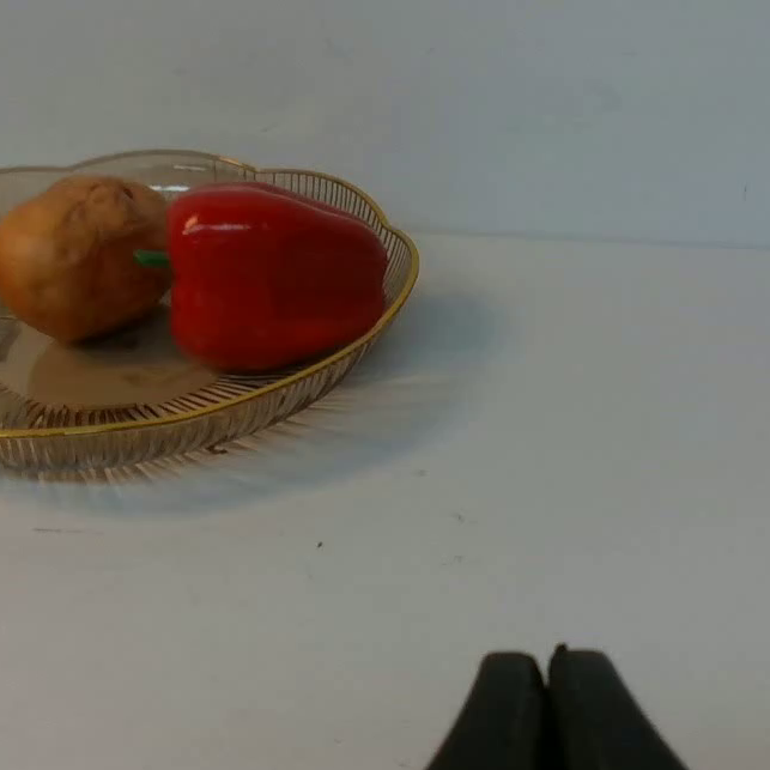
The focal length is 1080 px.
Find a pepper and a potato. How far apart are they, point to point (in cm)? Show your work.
Pepper: pixel (277, 259), depth ≈ 41.6 cm
Potato: pixel (70, 279), depth ≈ 42.3 cm
Gap in the image plane ≈ 8.2 cm
Depth gap = 42.3 - 41.6 = 0.7 cm
Total distance = √(gap in the image plane² + depth gap²) = √(8.2² + 0.7²) = 8.2 cm
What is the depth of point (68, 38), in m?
0.532
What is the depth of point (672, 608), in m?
0.341
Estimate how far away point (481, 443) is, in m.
0.415
